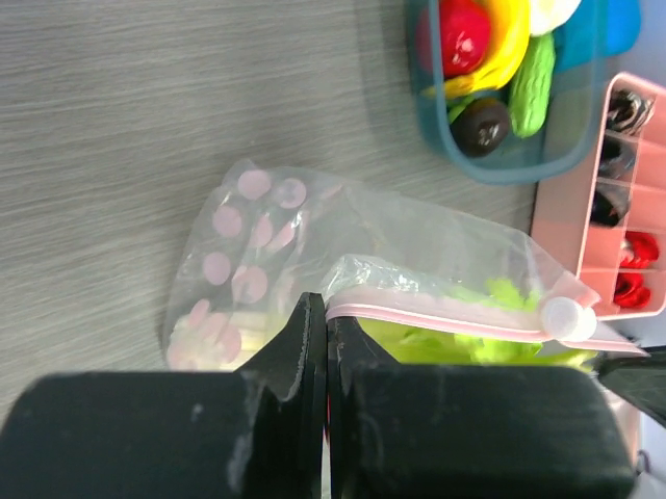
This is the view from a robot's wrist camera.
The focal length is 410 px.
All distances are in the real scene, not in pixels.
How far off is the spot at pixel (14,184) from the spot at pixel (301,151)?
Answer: 0.235 m
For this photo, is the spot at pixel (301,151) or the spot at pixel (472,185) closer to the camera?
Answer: The spot at pixel (301,151)
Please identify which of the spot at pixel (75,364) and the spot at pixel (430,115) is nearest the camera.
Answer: The spot at pixel (75,364)
